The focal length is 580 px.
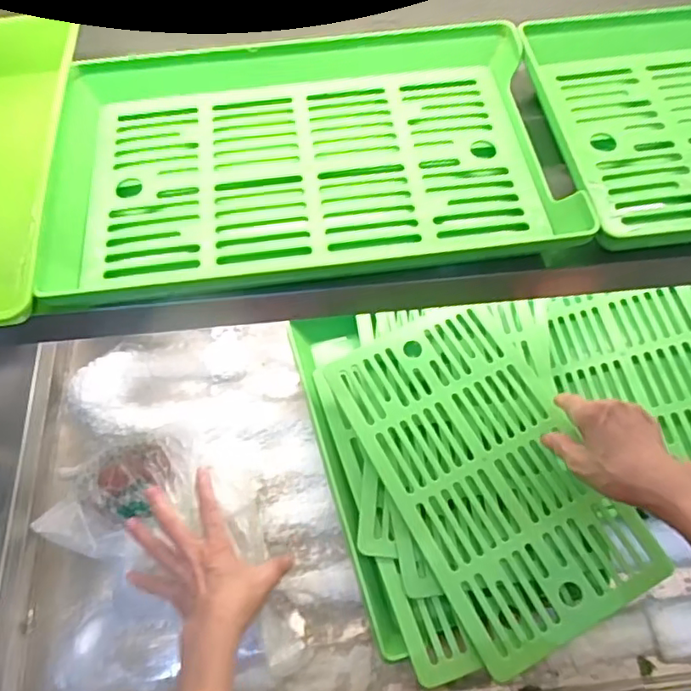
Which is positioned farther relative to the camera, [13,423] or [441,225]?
[13,423]

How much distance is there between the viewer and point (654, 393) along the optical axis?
23.99 inches

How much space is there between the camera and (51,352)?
664 mm

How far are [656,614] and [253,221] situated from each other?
538mm

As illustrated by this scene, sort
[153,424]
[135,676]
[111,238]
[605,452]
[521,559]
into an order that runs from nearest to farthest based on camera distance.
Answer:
[111,238] < [605,452] < [521,559] < [135,676] < [153,424]

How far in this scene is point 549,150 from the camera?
1.373 feet

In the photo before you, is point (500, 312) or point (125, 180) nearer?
point (125, 180)

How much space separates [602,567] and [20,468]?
1.855ft

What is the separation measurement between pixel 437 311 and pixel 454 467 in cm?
16.6

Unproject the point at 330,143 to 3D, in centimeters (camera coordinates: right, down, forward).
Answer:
(-1.1, -15.1, 43.5)

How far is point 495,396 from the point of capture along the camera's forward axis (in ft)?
1.872

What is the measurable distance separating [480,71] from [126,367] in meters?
0.504

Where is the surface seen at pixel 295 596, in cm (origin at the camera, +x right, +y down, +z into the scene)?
(-5.0, 25.4, 59.1)

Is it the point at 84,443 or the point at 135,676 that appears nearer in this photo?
the point at 135,676

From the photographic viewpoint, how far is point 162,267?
1.263 ft

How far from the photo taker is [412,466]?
542 mm

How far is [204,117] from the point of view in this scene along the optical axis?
0.448 metres

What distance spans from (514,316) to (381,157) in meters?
0.266

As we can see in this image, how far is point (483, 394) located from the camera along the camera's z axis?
0.571 metres

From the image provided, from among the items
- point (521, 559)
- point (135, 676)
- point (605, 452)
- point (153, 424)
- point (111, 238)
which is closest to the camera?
point (111, 238)

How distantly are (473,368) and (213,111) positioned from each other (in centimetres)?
33.3

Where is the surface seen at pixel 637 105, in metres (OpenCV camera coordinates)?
(0.224, -0.184, 0.448)

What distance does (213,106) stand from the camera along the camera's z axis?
0.452 meters
